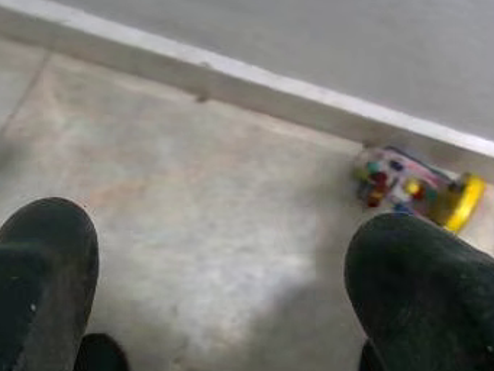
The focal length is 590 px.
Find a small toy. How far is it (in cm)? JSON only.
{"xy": [394, 177], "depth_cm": 67.6}
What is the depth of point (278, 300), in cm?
65.0
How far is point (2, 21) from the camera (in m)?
0.616
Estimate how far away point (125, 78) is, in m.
0.664
